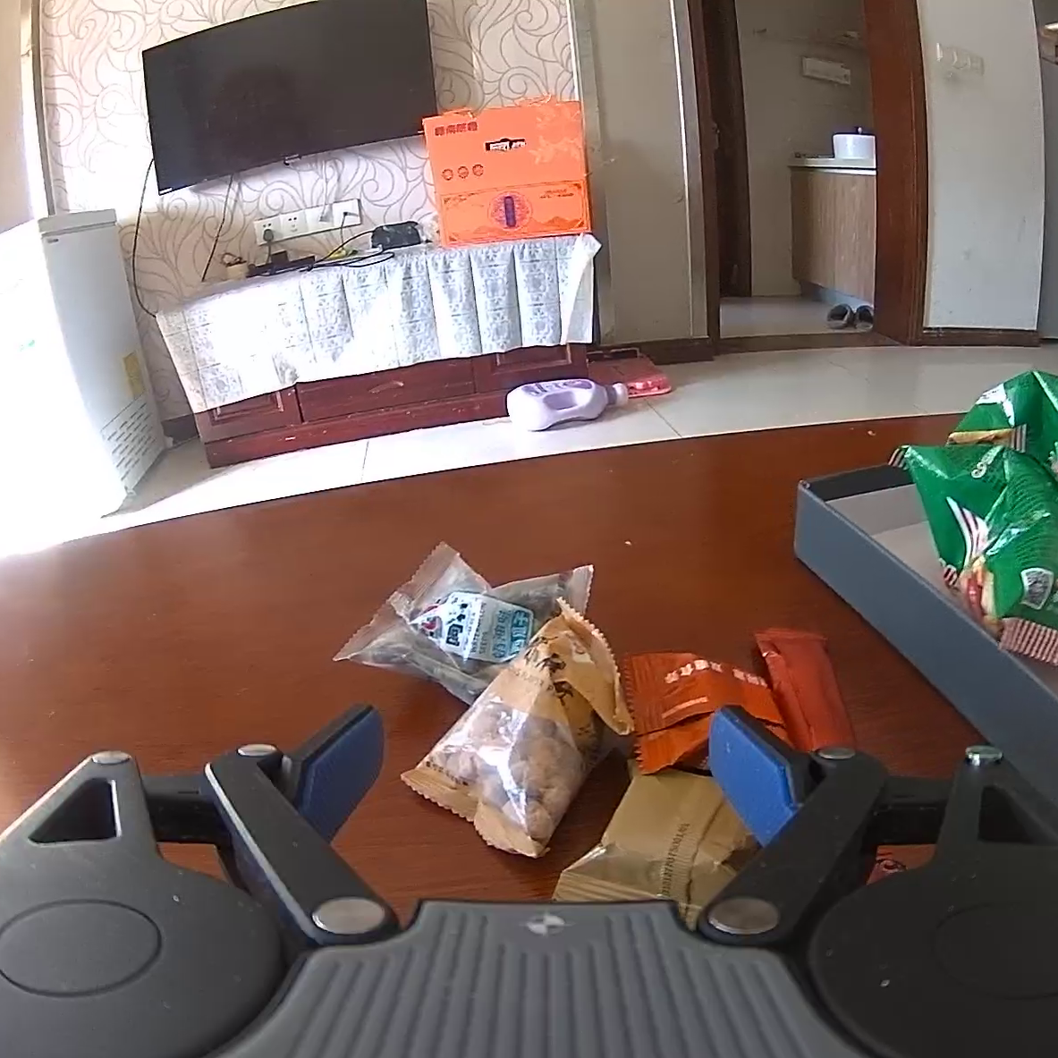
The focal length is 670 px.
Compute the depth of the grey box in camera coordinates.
roughly 24.6 centimeters
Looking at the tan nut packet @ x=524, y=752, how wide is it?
roughly 4.4 centimeters
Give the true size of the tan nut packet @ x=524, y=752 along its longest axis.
roughly 7.4 centimeters
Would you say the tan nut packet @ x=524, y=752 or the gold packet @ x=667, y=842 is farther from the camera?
the tan nut packet
